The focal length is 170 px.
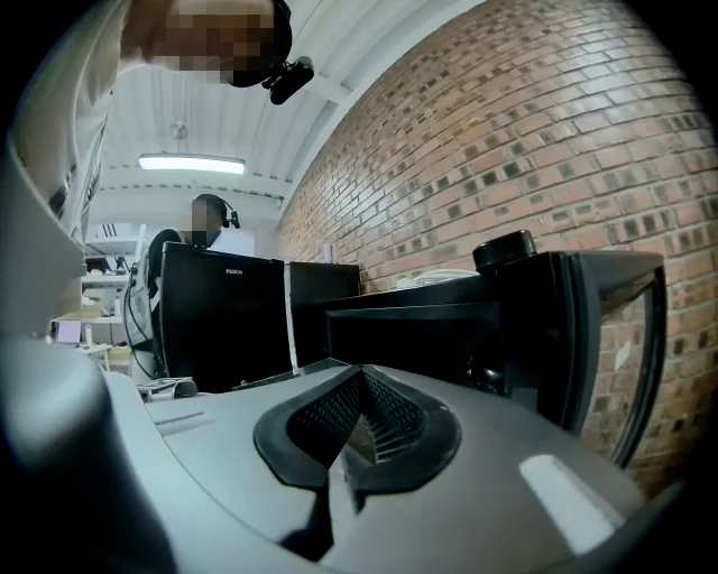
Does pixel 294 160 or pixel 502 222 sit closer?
pixel 502 222

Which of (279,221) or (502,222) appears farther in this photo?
(279,221)

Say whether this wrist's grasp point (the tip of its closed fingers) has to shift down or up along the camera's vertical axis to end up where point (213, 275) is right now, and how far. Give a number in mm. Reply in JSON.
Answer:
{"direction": "up", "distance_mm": 73}

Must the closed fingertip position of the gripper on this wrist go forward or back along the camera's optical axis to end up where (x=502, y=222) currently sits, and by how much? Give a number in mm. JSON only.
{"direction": "forward", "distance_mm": 268}

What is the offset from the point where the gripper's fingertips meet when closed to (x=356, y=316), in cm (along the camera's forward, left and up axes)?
(15.4, 0.1, 0.0)

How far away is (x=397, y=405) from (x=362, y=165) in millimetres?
1052

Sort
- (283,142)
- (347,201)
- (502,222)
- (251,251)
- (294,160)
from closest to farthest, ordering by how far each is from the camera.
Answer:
(502,222) < (347,201) < (283,142) < (294,160) < (251,251)

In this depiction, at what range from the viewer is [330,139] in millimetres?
1170

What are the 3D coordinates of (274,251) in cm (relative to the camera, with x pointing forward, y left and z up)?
(261.7, 144.3, 51.3)

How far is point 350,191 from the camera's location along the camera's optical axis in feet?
3.061

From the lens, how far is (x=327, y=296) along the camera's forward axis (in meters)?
0.722

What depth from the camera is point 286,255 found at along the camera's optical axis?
2103mm

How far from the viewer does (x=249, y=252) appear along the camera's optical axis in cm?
244.7

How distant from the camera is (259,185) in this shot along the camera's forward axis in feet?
7.062

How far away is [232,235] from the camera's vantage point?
90.39 inches

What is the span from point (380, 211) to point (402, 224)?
0.502 feet

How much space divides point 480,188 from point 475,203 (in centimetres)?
4.9

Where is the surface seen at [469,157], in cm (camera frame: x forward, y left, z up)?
(41.8, -35.0, 40.5)

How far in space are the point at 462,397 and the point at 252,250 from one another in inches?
120.94

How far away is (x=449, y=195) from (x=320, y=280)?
23.13 inches

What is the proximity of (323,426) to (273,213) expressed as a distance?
3060 millimetres

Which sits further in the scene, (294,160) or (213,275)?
(294,160)

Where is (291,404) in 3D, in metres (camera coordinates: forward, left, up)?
(0.060, 0.030, -0.052)

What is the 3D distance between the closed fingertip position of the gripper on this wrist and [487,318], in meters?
0.105

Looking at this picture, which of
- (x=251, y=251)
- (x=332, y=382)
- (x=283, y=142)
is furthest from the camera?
(x=251, y=251)

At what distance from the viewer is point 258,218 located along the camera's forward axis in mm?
2389

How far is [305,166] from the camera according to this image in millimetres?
1608
